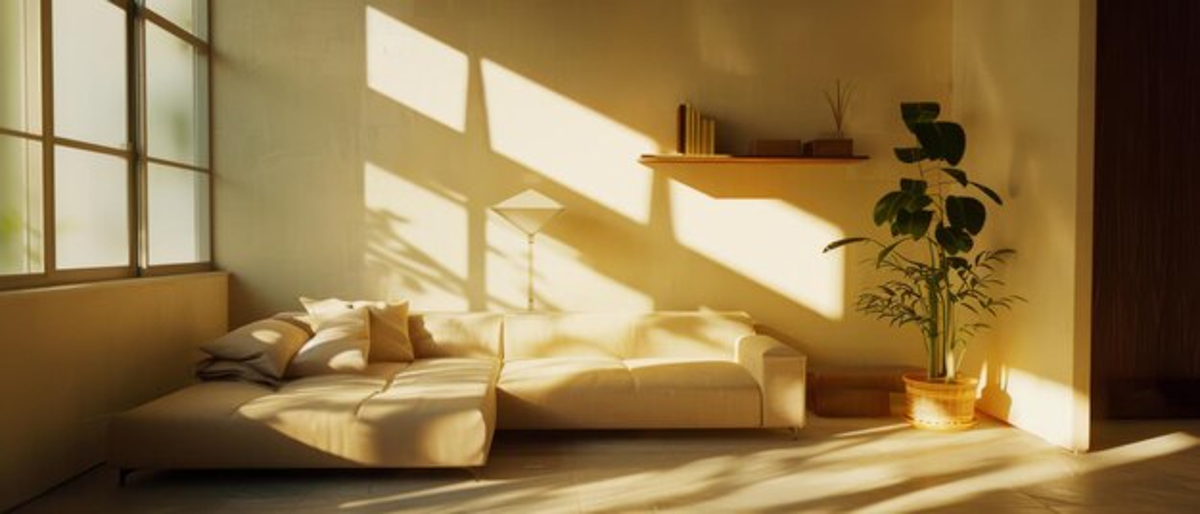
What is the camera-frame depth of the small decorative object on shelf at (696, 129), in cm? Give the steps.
Edges: (688, 103), (688, 155)
Real span parallel to the image plane ≈ 34.8 cm
Span in pixels = 155 - 103 = 52 px
Focal length ≈ 890 px
Depth = focal length * real span / span in pixels = 890 * 34.8 / 52 = 595.6 cm
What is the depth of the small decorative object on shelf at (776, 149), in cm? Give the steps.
Edges: (750, 148), (803, 148)
Real span parallel to the image plane ≈ 36.2 cm
Span in pixels = 803 - 750 = 53 px
Depth = focal length * real span / span in pixels = 890 * 36.2 / 53 = 607.9 cm
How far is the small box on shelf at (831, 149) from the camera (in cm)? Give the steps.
Edges: (803, 147), (853, 147)
Real span parallel to the image plane ≈ 34.1 cm
Span in pixels = 853 - 803 = 50 px
Depth = focal length * real span / span in pixels = 890 * 34.1 / 50 = 607.0 cm
